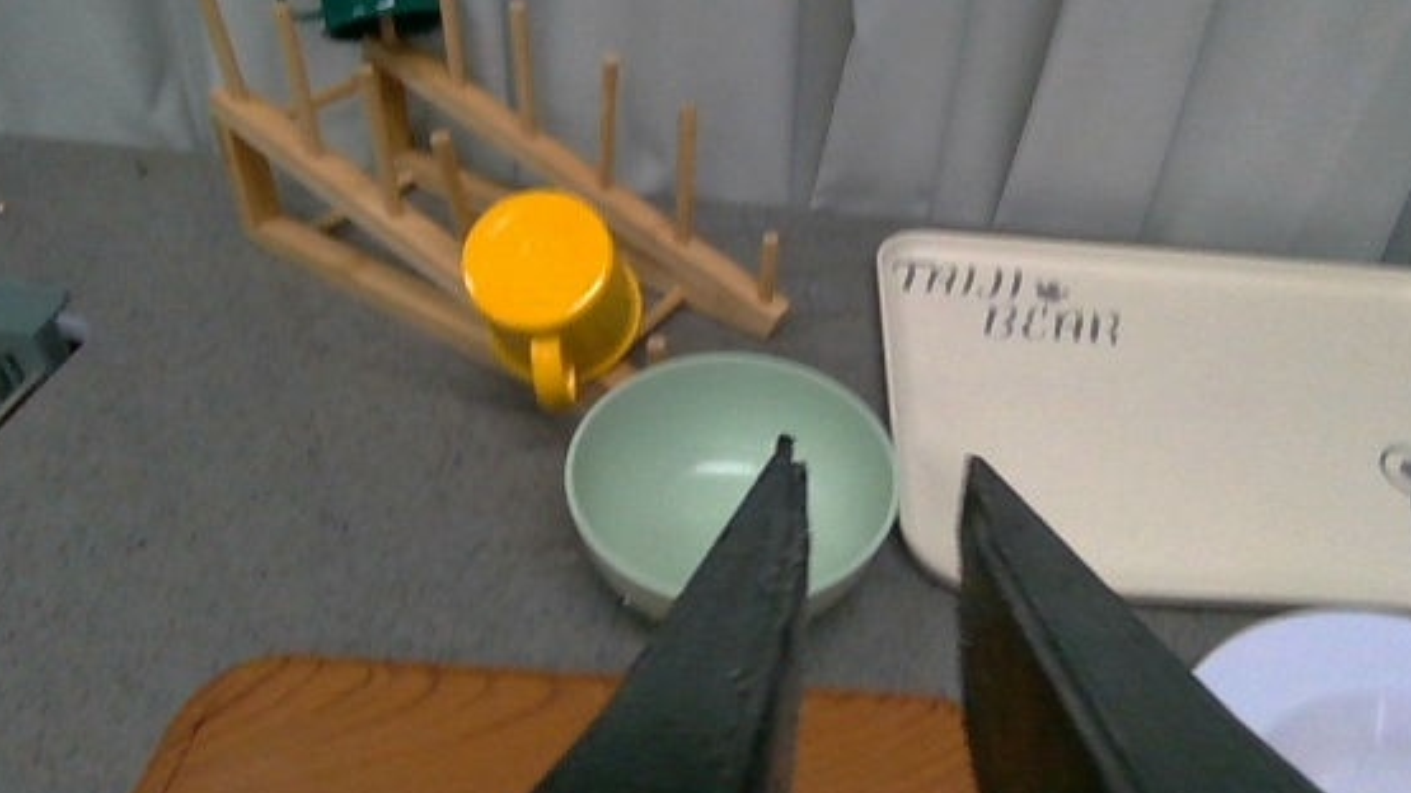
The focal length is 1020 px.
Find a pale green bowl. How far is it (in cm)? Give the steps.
Pixel: (667, 453)
Endpoints: (565, 490), (893, 479)
Apparent span = sqrt((893 - 565)^2 + (490 - 479)^2) = 328 px
Physical span ≈ 13.4 cm
Distance from the camera = focal length * physical span / apparent span = 1020 * 13.4 / 328 = 41.7 cm
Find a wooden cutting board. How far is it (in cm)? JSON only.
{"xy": [316, 776], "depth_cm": 34.6}
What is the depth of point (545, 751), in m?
0.36
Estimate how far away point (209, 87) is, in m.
0.69
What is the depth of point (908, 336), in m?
0.59
